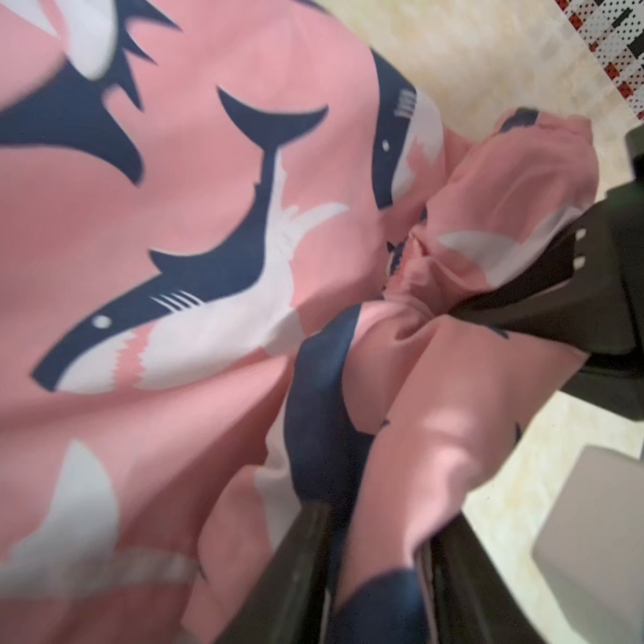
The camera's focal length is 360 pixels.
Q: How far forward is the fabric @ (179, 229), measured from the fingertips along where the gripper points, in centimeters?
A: 7.1
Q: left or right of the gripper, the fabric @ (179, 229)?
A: left
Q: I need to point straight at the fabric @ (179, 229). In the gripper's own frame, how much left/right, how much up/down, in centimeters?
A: left: 7.2, up: 5.5
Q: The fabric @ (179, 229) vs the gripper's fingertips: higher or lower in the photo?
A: higher
